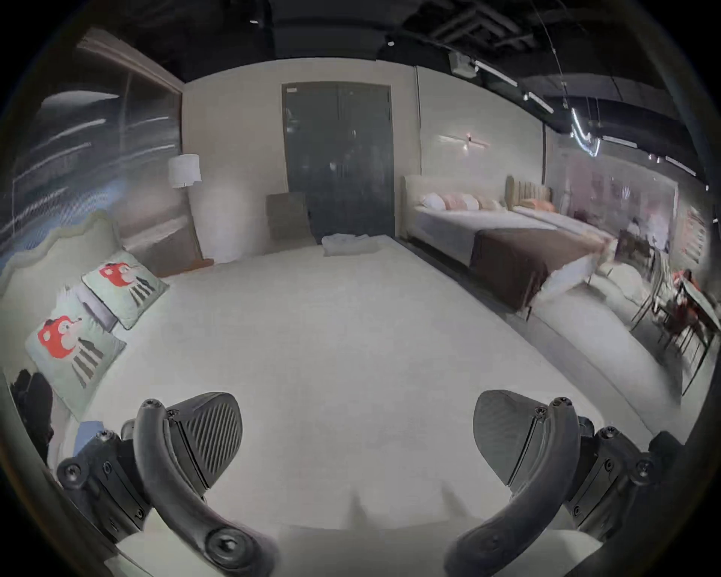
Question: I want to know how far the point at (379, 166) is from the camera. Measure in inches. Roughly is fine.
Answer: Roughly 103 inches from the viewpoint.

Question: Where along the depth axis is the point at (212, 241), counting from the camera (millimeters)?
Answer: 2340 millimeters.

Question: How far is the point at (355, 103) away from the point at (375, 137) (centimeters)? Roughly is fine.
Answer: About 56 centimeters, straight-line.

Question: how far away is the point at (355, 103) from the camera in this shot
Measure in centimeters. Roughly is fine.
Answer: Looks like 211 centimeters.

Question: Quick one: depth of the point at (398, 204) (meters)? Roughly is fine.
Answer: It's roughly 2.97 meters from the lens.

